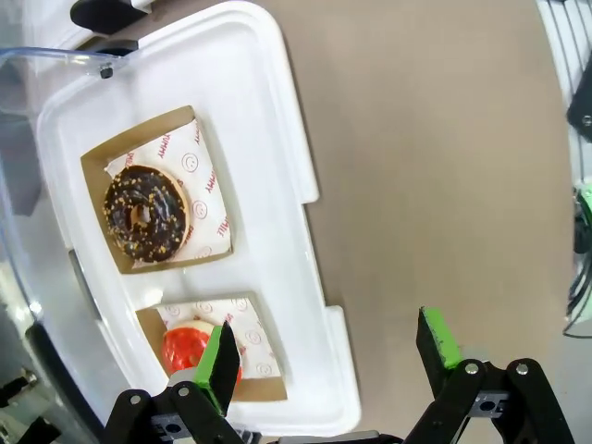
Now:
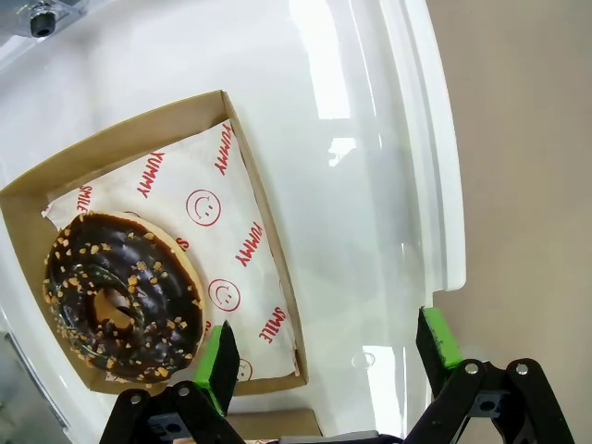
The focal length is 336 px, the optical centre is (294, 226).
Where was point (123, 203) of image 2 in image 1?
[150, 161]
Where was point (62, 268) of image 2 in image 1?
[115, 193]
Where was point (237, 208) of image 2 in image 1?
[205, 161]
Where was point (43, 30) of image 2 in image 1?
[107, 76]
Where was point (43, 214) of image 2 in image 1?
[105, 169]
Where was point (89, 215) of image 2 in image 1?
[131, 166]
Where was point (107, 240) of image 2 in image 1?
[140, 177]
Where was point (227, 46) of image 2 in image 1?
[198, 81]
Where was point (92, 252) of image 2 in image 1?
[132, 183]
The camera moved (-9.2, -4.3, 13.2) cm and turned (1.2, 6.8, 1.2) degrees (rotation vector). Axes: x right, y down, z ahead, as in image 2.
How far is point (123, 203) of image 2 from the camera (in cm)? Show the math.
Match in image 1: (150, 161)
Lens distortion: too large to triangulate
Estimated depth ≈ 15.5 cm
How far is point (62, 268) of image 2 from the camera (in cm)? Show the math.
Match in image 1: (115, 193)
Lens distortion: too large to triangulate
Estimated depth ≈ 13.9 cm
